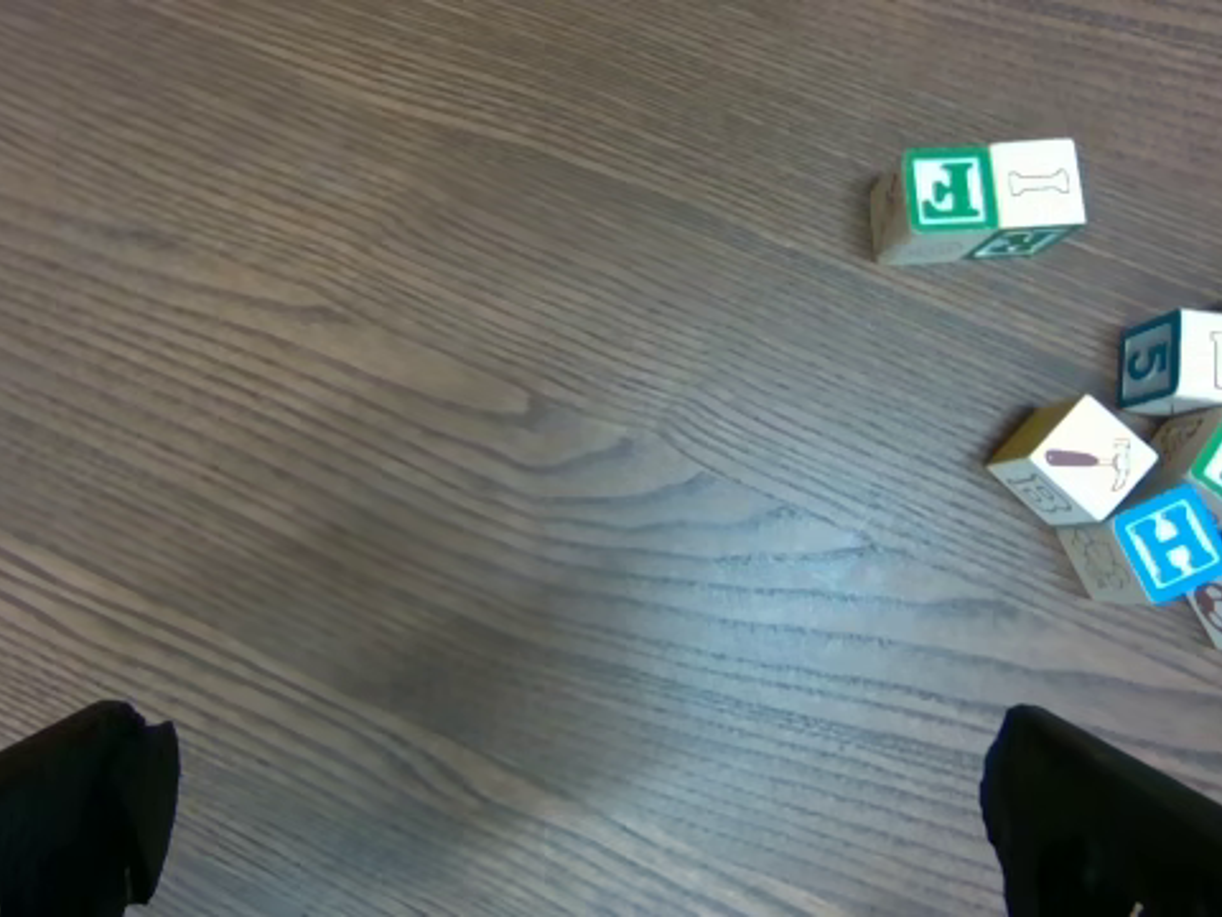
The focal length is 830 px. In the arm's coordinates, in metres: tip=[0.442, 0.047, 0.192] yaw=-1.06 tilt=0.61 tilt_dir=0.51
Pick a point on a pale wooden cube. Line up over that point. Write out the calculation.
Pale wooden cube: at (1073, 459)
Going straight down, the gripper lands at: (541, 646)
Error right in the picture ≈ 0.171 m
Error up in the picture ≈ 0.062 m
Picture right, in the arm's axes = (cos(yaw), sin(yaw)) = (cos(-1.06), sin(-1.06)) = (0.489, -0.872)
Picture up, in the arm's axes = (-sin(yaw), cos(yaw)) = (0.872, 0.489)
Move = error right × picture right + error up × picture up = 0.171 × (0.489, -0.872) + 0.062 × (0.872, 0.489) = (0.138, -0.119) m
Goal = tip + move = (0.442, 0.047) + (0.138, -0.119) = (0.580, -0.072) m
Length of the move = √(0.138² + (-0.119)²) = 0.182 m
Lined up to begin with (within 0.02 m)? 0.182 ≥ 0.02, so no
